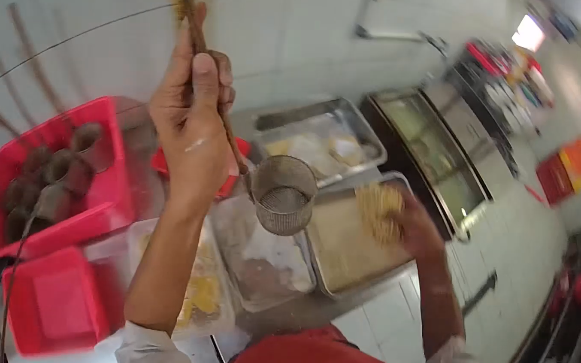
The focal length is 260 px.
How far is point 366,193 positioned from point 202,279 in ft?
1.144

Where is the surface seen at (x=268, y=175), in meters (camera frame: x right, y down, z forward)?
(-0.039, -0.011, 0.475)

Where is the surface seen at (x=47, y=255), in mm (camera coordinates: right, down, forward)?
(-550, 174, 394)

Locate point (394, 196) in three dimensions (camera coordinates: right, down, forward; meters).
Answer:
(0.171, 0.023, 0.409)

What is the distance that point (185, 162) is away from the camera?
0.195 m

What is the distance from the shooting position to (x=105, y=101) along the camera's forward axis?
19.95 inches

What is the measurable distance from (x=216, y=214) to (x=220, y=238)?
0.054 m

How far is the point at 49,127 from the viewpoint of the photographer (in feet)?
1.470

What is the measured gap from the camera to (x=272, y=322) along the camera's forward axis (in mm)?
554

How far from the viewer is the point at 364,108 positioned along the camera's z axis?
2.069 metres

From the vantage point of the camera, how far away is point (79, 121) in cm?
48.7

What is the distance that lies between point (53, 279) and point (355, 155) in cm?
84.6

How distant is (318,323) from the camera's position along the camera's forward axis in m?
0.607

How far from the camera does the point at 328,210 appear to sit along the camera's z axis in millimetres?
629

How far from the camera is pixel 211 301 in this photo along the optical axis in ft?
1.512
